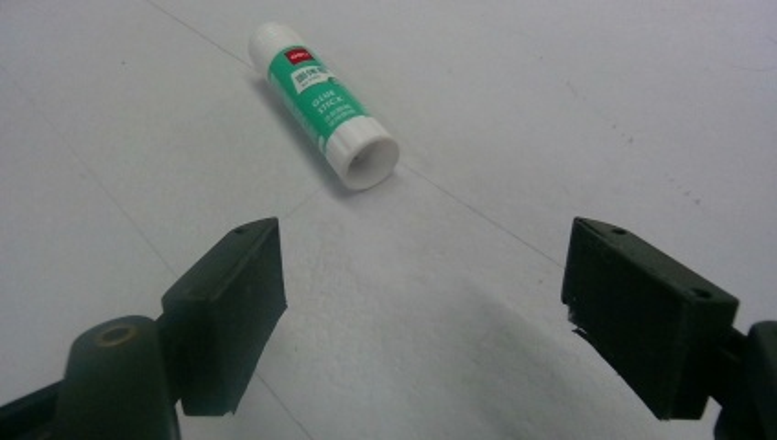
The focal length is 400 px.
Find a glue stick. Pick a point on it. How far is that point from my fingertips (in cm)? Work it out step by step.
Where the fingertips would meet: pixel (419, 242), depth ≈ 11.2 cm
Glue stick: pixel (358, 145), depth ≈ 14.3 cm
Ahead = object depth − fingertip depth = 14.3 − 11.2 = 3.1 cm
Right of the fingertips ≈ -1.9 cm
Down from the fingertips ≈ -3.3 cm
Total distance = √(ahead² + right² + down²) = √(3.1² + (-1.9)² + (-3.3)²) = 4.9 cm
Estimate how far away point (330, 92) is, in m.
0.158
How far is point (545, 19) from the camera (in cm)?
22.0
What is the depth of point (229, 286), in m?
0.069
